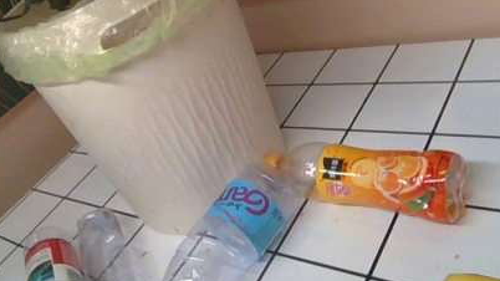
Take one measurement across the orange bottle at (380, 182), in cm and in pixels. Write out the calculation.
Actual span ≈ 16.1 cm
Opposite edges: (295, 177), (465, 188)
Span in pixels = √((465 - 295)² + (188 - 177)²) = 170 px
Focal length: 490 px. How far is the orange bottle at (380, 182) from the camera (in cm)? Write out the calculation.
Depth = focal length · actual span / span in pixels = 490 · 16.1 / 170 = 46.4 cm
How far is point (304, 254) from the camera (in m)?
0.489
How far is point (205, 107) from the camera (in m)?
0.501
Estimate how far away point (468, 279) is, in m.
0.084
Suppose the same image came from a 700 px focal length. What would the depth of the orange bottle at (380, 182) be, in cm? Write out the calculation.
Depth = focal length · actual span / span in pixels = 700 · 16.1 / 170 = 66.3 cm
